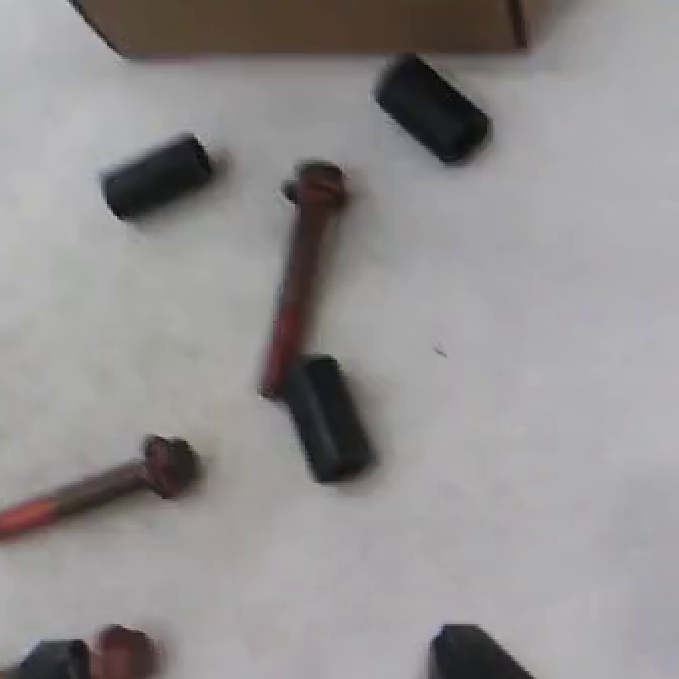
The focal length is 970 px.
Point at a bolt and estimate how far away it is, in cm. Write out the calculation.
Position in the image: (317, 189)
Endpoints: (296, 358), (319, 163)
Size in pixels = sqrt((319 - 296)^2 + (358 - 163)^2) = 196 px
True size: about 6.1 cm
Depth = focal length * true size / size in pixels = 970 * 6.1 / 196 = 30.2 cm
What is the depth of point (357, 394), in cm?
28.6
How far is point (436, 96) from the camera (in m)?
0.285
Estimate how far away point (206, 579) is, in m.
0.281
